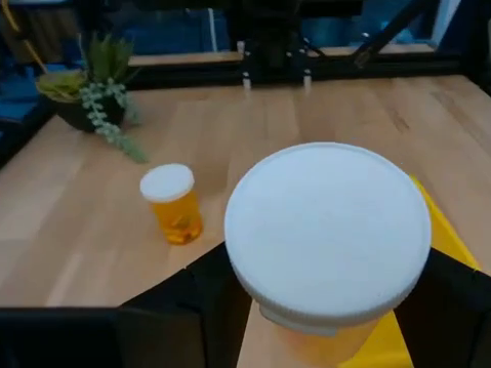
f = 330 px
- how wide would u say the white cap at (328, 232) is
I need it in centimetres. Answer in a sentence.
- The estimated width of the white cap at (328, 232) is 4.8 cm.
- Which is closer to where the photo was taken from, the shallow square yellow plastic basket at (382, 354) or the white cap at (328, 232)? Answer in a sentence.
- Checking the shallow square yellow plastic basket at (382, 354) against the white cap at (328, 232), the one with less depth is the white cap.
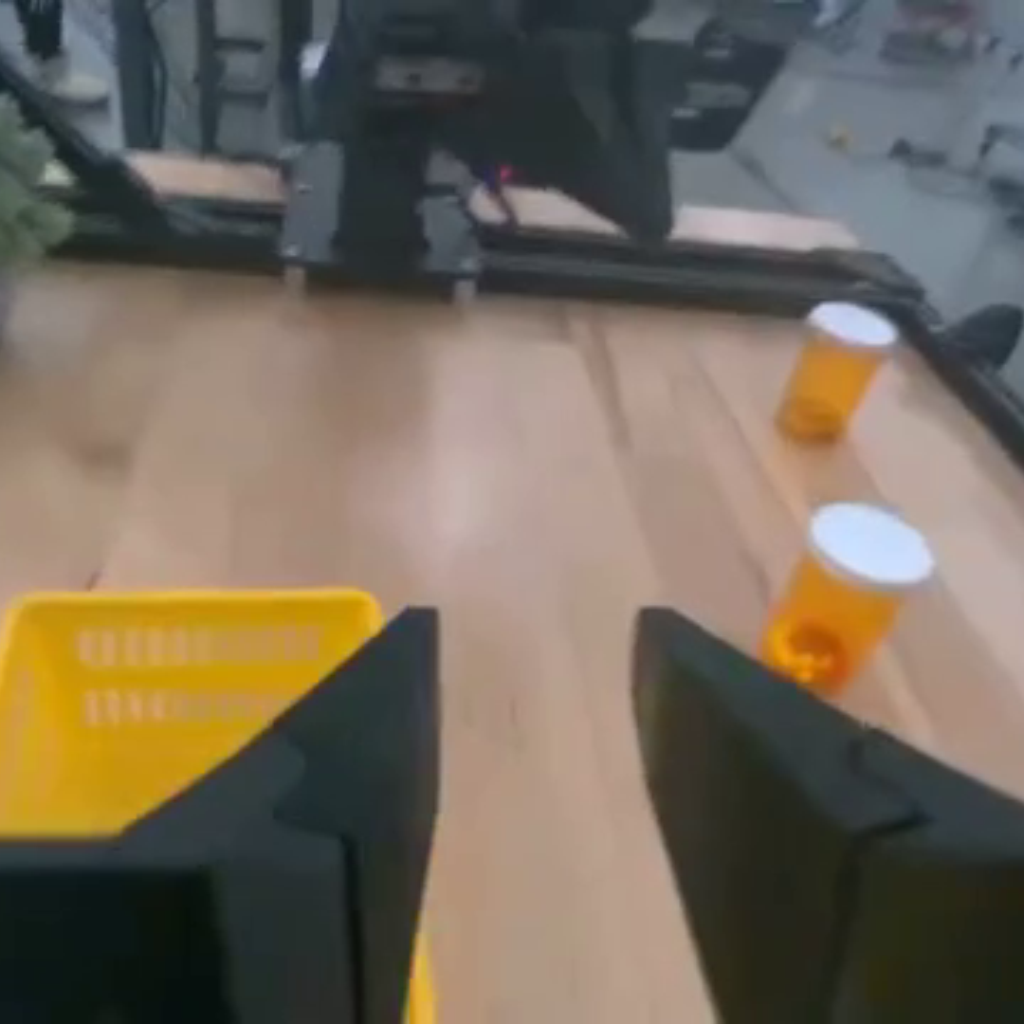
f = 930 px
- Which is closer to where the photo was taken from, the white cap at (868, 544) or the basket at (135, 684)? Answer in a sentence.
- Checking the white cap at (868, 544) against the basket at (135, 684), the one with less depth is the basket.
